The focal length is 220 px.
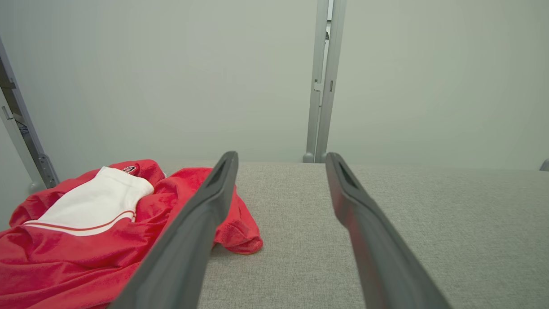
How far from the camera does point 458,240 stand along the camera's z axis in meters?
0.281

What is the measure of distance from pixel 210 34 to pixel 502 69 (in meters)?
0.950

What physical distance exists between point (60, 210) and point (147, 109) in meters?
0.524

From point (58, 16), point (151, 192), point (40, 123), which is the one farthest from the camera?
point (40, 123)

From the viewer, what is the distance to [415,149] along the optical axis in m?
0.811

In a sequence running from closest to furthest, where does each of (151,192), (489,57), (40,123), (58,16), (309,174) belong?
1. (151,192)
2. (309,174)
3. (58,16)
4. (489,57)
5. (40,123)

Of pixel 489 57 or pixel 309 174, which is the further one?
pixel 489 57

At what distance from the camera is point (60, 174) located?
2.766 feet

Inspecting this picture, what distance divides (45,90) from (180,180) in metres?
0.806

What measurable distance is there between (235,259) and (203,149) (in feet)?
1.987

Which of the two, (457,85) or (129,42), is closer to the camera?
(129,42)

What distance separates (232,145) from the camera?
0.794 m

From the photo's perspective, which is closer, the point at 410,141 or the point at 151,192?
the point at 151,192

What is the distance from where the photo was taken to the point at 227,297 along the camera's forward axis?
0.727 ft

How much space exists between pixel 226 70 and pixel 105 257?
59.7cm

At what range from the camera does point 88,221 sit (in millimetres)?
277

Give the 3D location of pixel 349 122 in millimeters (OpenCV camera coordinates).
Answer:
(263, -114, 767)

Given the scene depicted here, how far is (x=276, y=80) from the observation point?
0.703 metres

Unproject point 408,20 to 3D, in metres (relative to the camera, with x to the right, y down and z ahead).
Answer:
(0.398, -0.399, 0.624)

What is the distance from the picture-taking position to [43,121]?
74.7 centimetres

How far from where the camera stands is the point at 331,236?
288 millimetres

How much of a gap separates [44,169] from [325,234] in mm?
1084

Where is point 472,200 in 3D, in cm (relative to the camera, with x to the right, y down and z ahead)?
(33.5, 7.8, 36.3)
